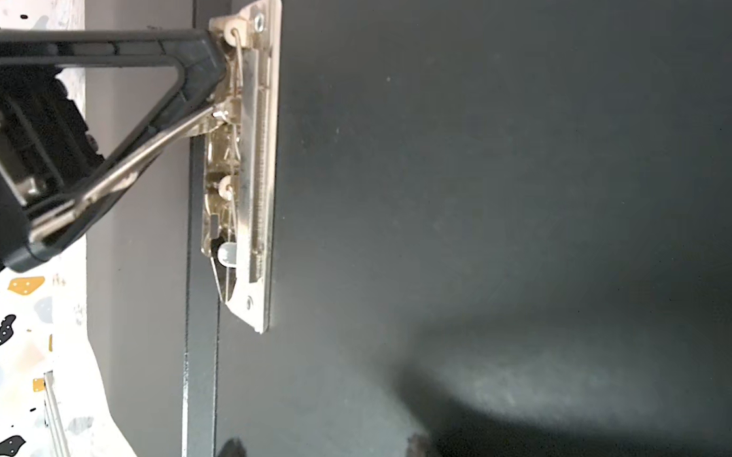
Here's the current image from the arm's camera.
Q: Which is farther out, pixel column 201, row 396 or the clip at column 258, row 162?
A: pixel column 201, row 396
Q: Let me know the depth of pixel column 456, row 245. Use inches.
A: 4 inches
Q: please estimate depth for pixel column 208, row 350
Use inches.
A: 7 inches
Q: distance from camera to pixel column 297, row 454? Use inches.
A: 5 inches
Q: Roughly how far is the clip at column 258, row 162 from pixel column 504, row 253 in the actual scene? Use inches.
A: 3 inches
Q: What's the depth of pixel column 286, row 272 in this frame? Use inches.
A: 5 inches
